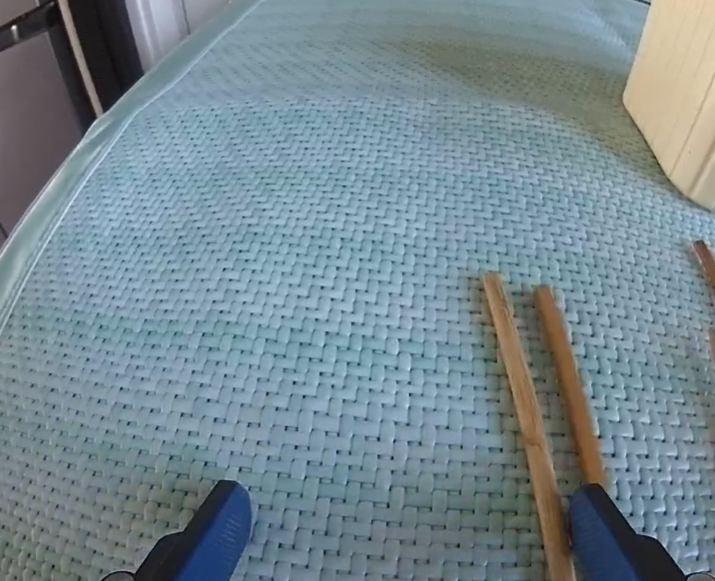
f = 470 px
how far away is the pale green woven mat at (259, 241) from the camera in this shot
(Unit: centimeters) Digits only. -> 17.4
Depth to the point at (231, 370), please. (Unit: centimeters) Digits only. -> 14.1
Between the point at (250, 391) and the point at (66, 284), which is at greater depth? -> point at (66, 284)
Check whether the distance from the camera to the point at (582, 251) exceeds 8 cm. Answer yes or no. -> Yes
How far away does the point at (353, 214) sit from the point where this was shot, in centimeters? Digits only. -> 18.2
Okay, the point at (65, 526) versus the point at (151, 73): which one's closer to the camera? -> point at (65, 526)
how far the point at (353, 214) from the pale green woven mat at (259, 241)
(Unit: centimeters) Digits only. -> 3.8
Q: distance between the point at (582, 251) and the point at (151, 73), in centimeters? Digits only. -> 32.7
